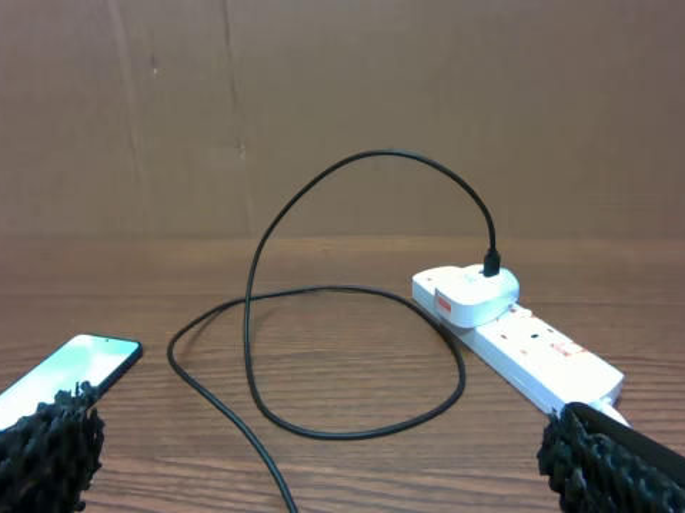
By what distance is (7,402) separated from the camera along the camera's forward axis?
1.144ft

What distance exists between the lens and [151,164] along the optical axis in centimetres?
61.8

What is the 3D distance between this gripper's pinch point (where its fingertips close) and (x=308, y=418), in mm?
260

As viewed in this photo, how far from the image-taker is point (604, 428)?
0.082 meters

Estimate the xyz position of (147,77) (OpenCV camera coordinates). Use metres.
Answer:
(-0.244, -0.224, 0.571)

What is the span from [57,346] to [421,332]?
1.118 ft

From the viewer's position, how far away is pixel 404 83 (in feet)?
1.814

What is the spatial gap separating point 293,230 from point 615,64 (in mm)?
434

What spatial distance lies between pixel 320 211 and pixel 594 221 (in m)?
0.358

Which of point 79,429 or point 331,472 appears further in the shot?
point 331,472

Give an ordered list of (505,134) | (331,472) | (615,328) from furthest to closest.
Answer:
1. (505,134)
2. (615,328)
3. (331,472)

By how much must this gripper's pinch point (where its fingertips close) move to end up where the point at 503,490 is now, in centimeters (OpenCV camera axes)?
(10.0, 10.8, 18.8)

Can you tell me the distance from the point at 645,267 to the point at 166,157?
1.978 feet

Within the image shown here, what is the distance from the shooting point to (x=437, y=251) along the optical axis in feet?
1.917

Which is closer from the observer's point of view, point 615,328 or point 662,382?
point 662,382

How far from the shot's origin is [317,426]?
0.332m

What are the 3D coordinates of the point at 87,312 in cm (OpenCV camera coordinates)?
(-26.7, 5.9, 47.6)

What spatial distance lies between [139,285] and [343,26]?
0.381m

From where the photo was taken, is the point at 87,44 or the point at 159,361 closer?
the point at 159,361

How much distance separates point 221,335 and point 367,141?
302mm

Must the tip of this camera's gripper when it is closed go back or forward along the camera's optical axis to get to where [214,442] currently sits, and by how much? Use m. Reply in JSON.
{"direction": "forward", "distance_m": 0.226}

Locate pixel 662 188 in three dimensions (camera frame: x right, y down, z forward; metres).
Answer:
(0.399, -0.085, 0.582)

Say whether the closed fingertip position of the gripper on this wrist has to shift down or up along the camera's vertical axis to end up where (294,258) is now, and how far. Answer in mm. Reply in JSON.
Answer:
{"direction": "up", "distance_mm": 32}

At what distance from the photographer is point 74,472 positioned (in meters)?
0.084

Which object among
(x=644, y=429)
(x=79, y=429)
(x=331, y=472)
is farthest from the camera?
(x=644, y=429)

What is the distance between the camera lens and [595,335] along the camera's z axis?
1.377ft

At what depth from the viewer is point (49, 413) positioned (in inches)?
3.20
